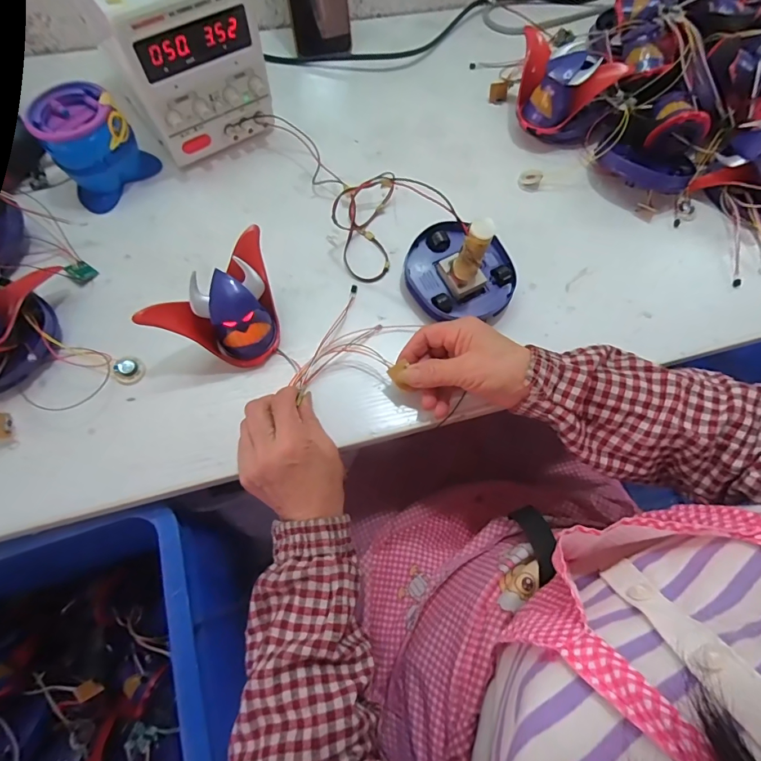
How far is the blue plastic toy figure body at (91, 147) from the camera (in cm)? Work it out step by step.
Edges: (36, 97), (117, 203)
Real size ≈ 14.0 cm
Size in pixels = √((117 − 36)² + (203 − 97)²) = 133 px
Focal length ≈ 430 px
Distance = focal length × real size ÷ size in pixels = 430 × 14.0 ÷ 133 = 45.3 cm
